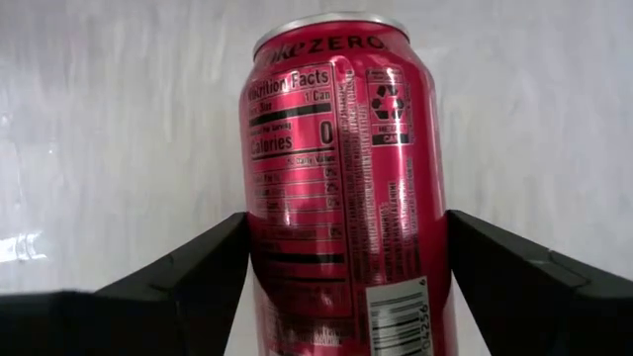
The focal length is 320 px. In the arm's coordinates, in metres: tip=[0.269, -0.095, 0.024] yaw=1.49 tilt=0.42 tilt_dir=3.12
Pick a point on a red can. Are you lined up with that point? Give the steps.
Red can: at (341, 188)
Where the gripper would land: (346, 230)
Error right in the picture ≈ -0.003 m
Error up in the picture ≈ 0.014 m
Picture right, in the arm's axes = (cos(yaw), sin(yaw)) = (cos(1.49), sin(1.49)) = (0.081, 0.997)
Picture up, in the arm's axes = (-sin(yaw), cos(yaw)) = (-0.997, 0.081)
Move = error right × picture right + error up × picture up = -0.003 × (0.081, 0.997) + 0.014 × (-0.997, 0.081) = (-0.014, -0.002) m
Target = tip + move = (0.269, -0.095) + (-0.014, -0.002) = (0.255, -0.097) m
Length of the move = √((-0.014)² + (-0.002)²) = 0.014 m
Lined up (within 0.02 m)? 0.014 < 0.02, so yes
